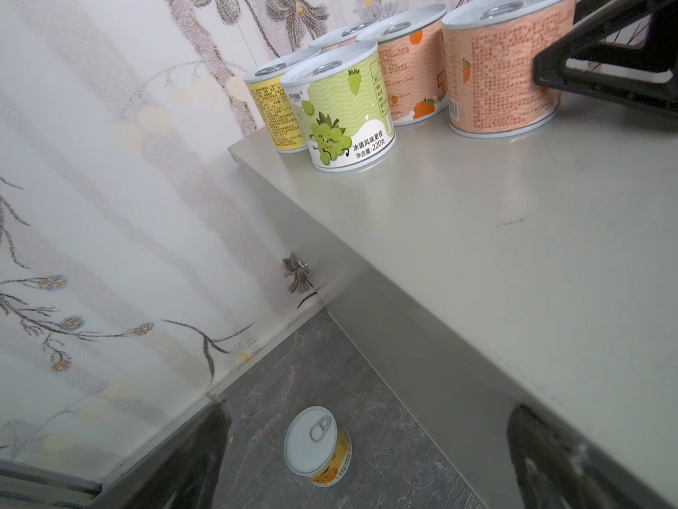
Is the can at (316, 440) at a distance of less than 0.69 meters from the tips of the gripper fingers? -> Yep
